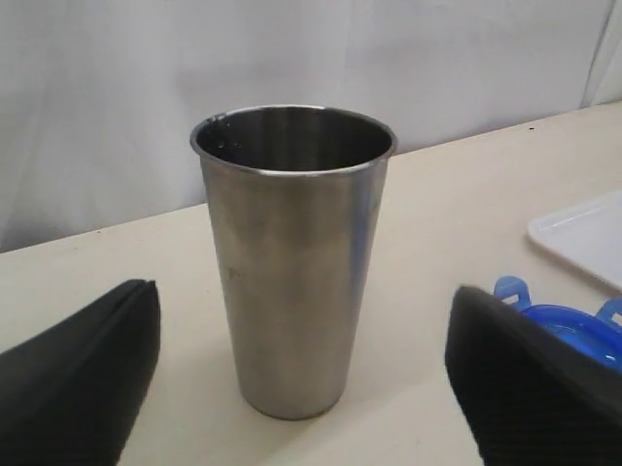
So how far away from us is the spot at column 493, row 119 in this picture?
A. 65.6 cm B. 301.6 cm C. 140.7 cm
A
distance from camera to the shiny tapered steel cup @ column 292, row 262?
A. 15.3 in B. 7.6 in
B
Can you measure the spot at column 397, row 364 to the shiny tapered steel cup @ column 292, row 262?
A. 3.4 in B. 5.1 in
B
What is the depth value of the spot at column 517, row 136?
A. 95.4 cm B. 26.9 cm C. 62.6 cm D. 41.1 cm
C
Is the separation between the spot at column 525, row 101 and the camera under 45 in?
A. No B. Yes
B
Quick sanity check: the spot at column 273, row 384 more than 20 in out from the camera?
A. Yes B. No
B
